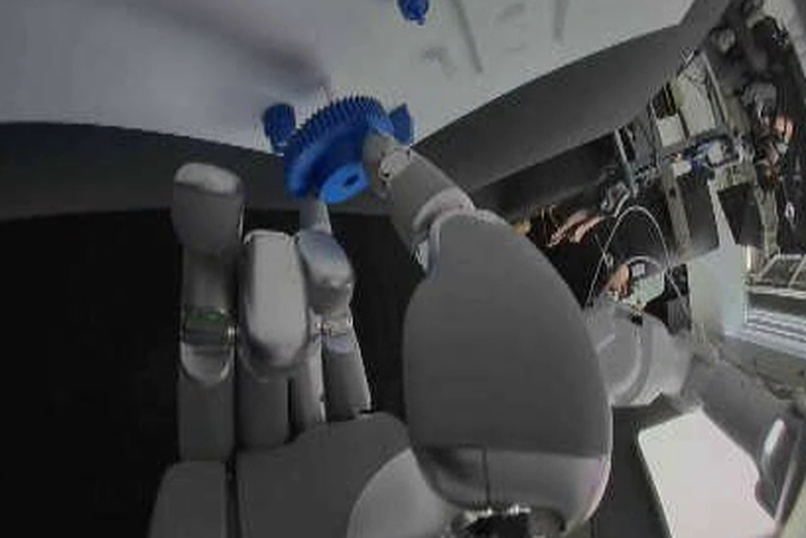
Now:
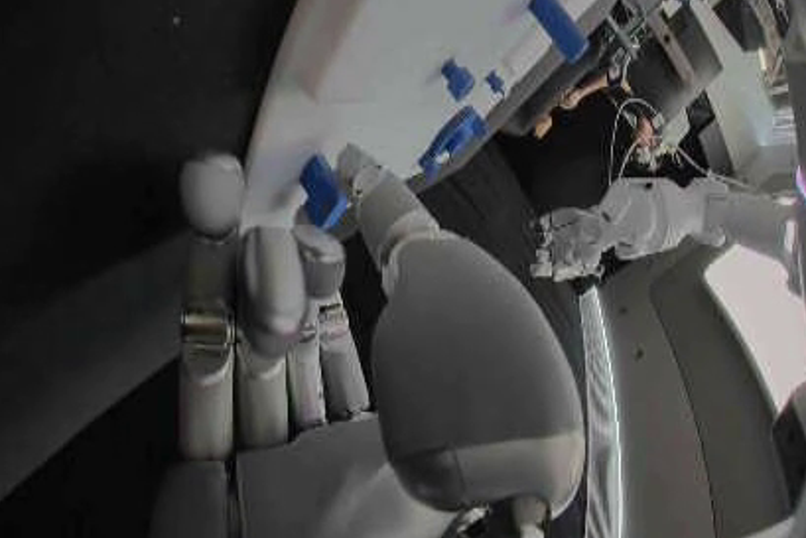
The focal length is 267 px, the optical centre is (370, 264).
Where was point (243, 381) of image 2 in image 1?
moved
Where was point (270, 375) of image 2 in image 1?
moved
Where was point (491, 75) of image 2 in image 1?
out of view
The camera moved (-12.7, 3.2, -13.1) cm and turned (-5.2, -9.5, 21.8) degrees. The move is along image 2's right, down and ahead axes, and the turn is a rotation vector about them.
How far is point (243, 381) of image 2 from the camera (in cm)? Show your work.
Match in image 1: it moved, so can't triangulate
Depth by eye ≈ 8.1 cm
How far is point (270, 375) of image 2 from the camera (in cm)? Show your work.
Match in image 1: it moved, so can't triangulate
Depth by eye ≈ 8.4 cm
